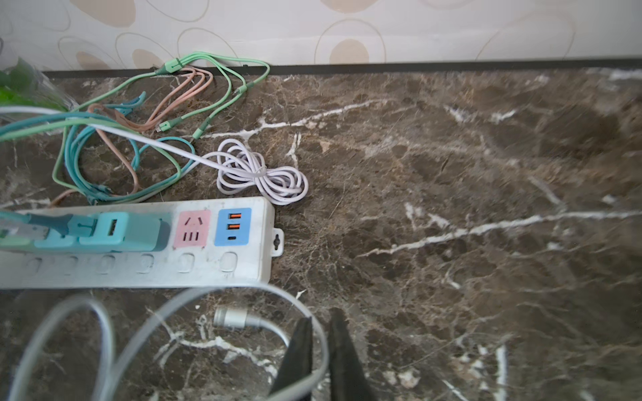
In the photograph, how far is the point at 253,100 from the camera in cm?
30.6

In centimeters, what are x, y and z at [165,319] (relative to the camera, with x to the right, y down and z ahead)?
(-15.3, 11.1, 22.2)

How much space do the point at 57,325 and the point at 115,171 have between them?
0.553 ft

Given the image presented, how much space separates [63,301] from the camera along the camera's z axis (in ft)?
0.792

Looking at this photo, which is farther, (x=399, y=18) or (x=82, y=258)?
(x=399, y=18)

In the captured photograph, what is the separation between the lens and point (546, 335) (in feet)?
0.594

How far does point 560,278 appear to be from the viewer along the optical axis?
0.633 ft

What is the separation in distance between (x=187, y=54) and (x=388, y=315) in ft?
1.463

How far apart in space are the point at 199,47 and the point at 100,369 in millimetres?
395

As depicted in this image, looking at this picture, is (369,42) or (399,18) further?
(369,42)

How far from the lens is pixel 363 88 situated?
290mm

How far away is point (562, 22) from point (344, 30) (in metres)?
0.253

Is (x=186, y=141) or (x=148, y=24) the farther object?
(x=148, y=24)

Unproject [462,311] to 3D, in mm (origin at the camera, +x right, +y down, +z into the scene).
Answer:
(123, 91, 194)

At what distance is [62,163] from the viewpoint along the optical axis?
1.019 feet

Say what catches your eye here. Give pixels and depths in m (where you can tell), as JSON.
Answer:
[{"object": "long white power strip", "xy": [139, 264], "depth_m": 0.212}, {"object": "coiled white cable", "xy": [260, 173]}]

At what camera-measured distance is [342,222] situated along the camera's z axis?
0.234 metres

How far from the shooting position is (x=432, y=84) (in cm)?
27.9
